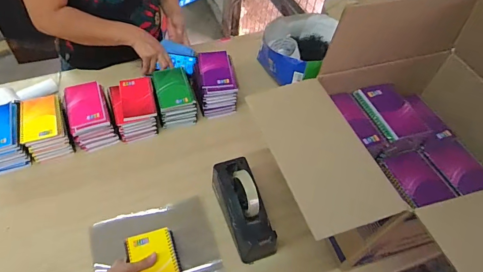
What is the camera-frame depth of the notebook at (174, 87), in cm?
91.1
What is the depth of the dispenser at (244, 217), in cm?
73.9
